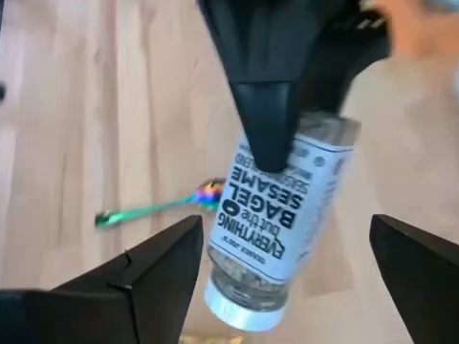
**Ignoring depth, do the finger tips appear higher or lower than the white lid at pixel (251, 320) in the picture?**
In the picture, the finger tips appear higher than the white lid at pixel (251, 320).

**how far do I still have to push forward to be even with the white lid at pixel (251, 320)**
Still 13 mm.

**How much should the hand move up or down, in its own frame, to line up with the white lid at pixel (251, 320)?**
It's 56 mm down.

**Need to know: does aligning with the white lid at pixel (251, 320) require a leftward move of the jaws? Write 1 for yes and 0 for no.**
1

